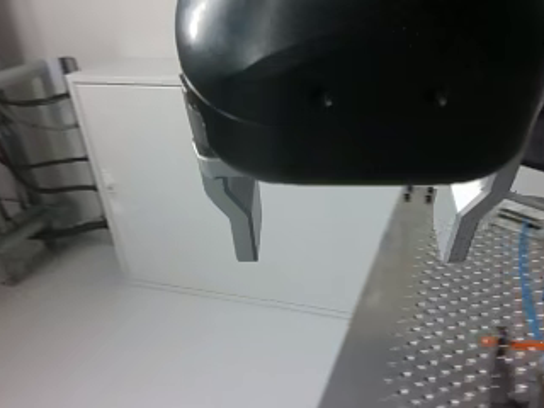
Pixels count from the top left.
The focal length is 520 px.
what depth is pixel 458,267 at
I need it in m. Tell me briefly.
Pixel 458,267 has a depth from the camera of 0.57m.
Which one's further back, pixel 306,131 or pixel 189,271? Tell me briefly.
Comparing how far pixel 306,131 and pixel 189,271 are from the camera, the farther is pixel 189,271.
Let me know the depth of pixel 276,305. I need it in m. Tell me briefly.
In this image, the depth of pixel 276,305 is roughly 1.64m.
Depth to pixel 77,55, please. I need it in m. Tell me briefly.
Measured from the camera, pixel 77,55 is 1.74m away.
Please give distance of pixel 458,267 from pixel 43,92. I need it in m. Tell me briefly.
distance from pixel 458,267 to pixel 43,92 is roughly 1.67m
